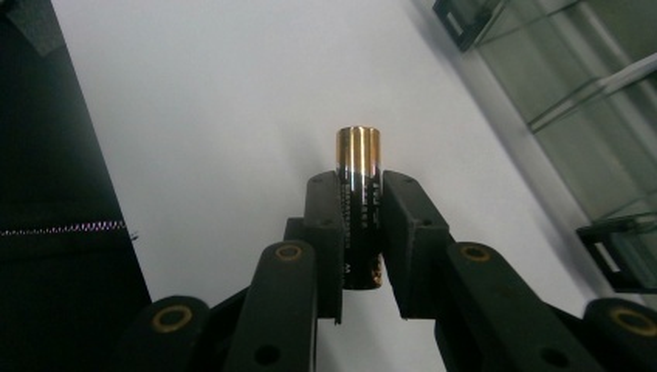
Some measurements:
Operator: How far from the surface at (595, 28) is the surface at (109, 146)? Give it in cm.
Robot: The surface at (109, 146) and the surface at (595, 28) sit about 23.6 centimeters from each other.
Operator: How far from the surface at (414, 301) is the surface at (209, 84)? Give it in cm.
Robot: The surface at (209, 84) and the surface at (414, 301) sit about 13.1 centimeters from each other.
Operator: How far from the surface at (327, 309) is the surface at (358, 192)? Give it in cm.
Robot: The surface at (358, 192) and the surface at (327, 309) sit about 3.6 centimeters from each other.
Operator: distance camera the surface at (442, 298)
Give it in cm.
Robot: The surface at (442, 298) appears at a camera distance of 7.3 centimeters.
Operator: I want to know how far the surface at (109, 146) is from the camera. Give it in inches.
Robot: In this image, the depth of the surface at (109, 146) is roughly 5.9 inches.
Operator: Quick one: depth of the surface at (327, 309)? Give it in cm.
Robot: Relative to the camera, the surface at (327, 309) sits at a depth of 7.7 centimeters.
